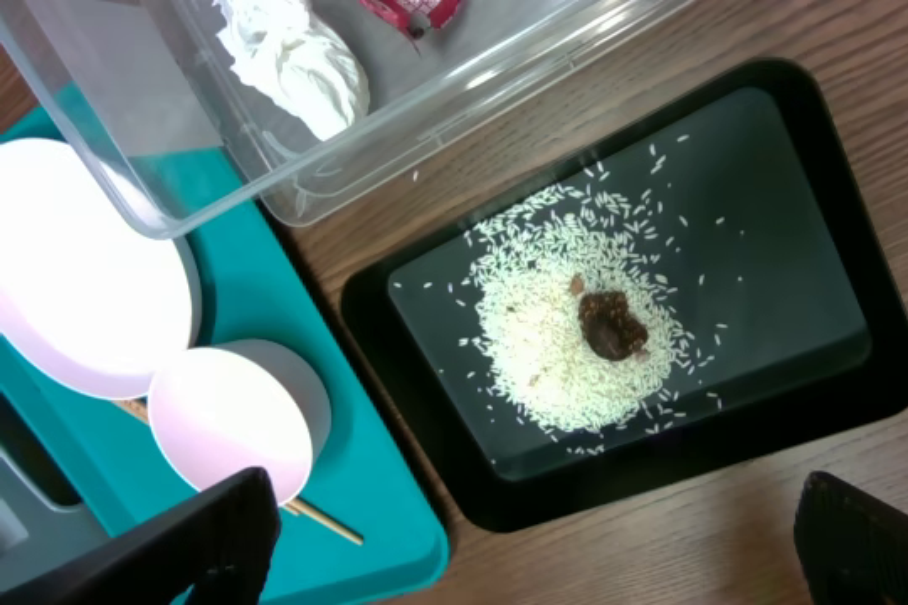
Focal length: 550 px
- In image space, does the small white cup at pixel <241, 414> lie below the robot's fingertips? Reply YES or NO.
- NO
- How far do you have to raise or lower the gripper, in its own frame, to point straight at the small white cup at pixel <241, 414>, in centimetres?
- 16.3 cm down
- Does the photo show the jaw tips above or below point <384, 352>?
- below
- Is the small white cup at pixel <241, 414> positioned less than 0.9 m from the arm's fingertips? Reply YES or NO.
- YES
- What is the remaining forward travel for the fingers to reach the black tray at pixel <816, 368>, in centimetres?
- 19.4 cm
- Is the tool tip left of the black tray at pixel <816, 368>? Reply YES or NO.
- YES
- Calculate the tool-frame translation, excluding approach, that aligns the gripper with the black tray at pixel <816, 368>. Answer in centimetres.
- 16.0 cm right, 9.3 cm down
